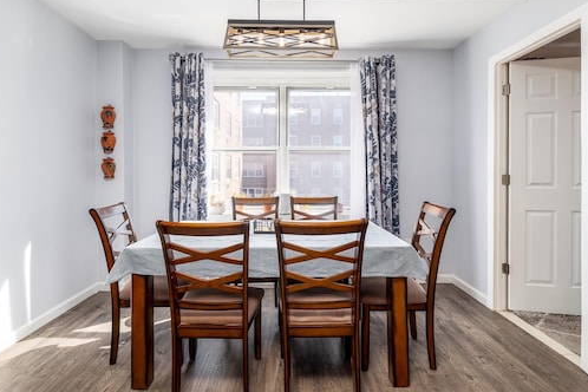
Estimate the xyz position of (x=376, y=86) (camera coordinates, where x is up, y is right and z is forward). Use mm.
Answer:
(1122, 838, 4070)

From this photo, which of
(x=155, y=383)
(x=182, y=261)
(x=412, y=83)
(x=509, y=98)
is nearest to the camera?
(x=182, y=261)

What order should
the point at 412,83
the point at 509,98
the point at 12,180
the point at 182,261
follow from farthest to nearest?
the point at 412,83
the point at 509,98
the point at 12,180
the point at 182,261

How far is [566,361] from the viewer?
2.53 m

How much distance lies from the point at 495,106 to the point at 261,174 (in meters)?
2.35

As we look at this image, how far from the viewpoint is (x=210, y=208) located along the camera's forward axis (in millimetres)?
4343

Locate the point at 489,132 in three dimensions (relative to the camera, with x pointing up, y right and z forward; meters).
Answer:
(0.54, 1.66, 3.43)

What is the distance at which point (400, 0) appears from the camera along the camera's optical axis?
9.86ft

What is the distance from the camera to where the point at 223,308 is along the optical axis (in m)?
1.95

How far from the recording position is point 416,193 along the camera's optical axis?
4233mm

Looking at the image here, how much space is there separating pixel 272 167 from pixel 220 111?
0.83 meters

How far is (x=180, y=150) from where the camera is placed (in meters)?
4.00

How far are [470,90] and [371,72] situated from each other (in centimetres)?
96

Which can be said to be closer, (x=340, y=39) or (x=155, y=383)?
(x=155, y=383)

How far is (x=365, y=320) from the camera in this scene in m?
2.36

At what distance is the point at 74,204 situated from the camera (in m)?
3.51

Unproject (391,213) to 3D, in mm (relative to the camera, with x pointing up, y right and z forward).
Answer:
(-170, 991, 4113)

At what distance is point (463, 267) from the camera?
4.05m

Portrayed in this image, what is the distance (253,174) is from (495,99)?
2.44m

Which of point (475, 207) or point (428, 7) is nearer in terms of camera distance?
point (428, 7)

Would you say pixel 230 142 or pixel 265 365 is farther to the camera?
pixel 230 142

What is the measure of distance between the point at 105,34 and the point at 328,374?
3.48 m

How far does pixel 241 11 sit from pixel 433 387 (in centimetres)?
293
